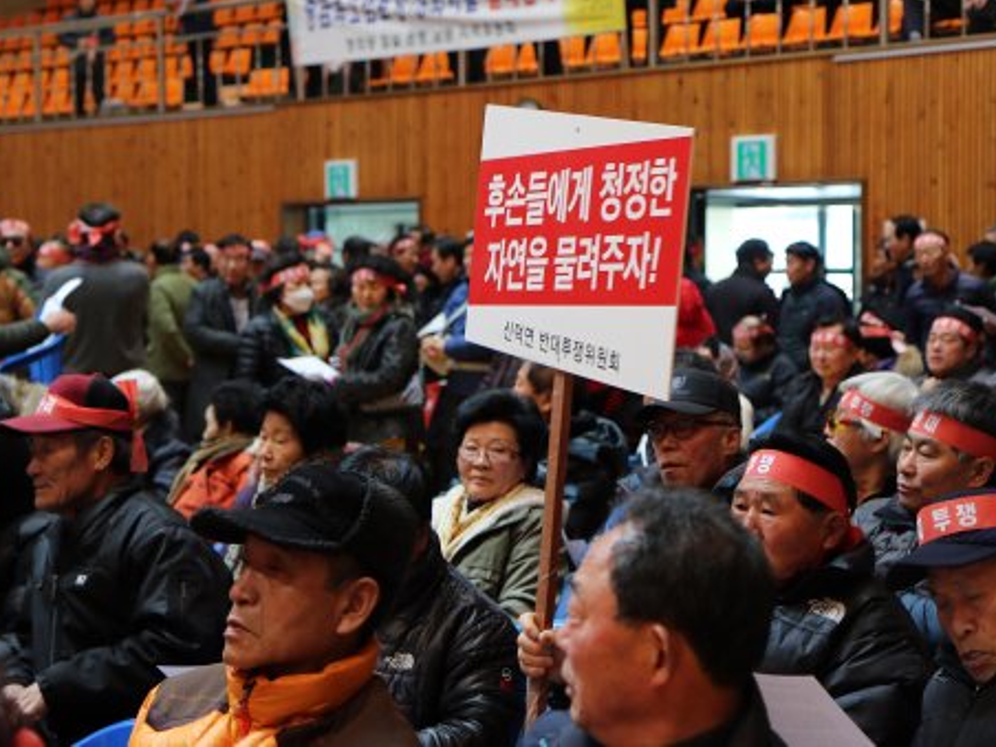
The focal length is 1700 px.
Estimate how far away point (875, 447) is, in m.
4.941
